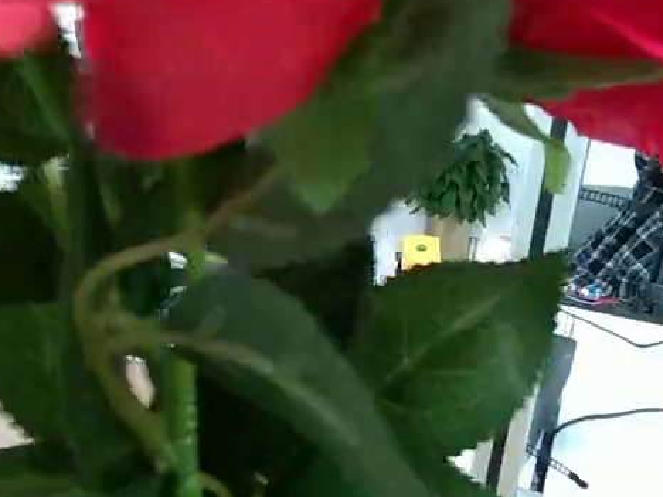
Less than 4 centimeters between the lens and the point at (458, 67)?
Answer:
No
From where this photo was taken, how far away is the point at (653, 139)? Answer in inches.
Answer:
3.3 inches
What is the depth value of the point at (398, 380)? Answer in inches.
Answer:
3.9 inches
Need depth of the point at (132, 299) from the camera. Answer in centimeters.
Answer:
8.9 centimeters
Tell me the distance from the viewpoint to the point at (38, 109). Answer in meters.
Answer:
0.088 meters
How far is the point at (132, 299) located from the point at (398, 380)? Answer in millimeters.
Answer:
49 millimeters
